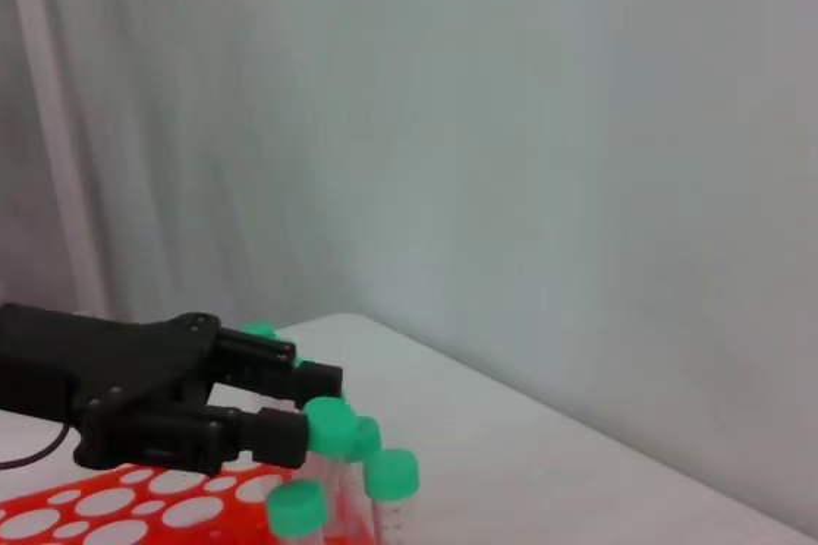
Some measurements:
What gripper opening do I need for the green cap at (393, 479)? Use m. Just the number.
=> 0.020
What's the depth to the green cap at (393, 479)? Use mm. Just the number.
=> 326
